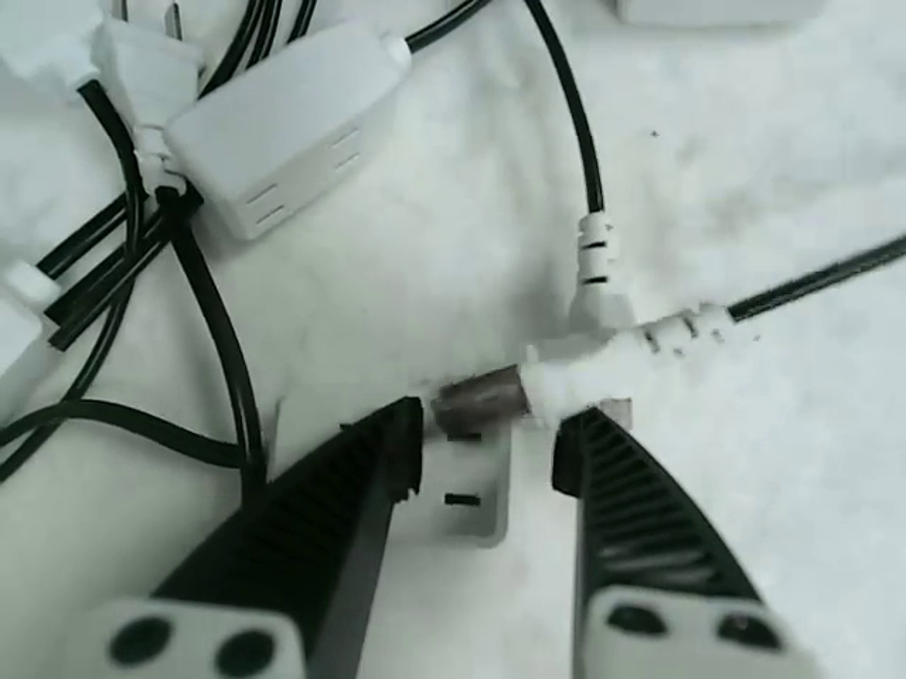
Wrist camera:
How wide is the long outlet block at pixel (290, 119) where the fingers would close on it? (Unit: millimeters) 31mm.
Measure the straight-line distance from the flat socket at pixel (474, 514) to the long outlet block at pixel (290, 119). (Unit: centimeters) 9.1cm.
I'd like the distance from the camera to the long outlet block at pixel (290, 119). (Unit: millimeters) 129mm.
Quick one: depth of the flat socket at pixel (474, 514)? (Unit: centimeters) 14.0cm.
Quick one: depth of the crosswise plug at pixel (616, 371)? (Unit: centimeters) 12.7cm.
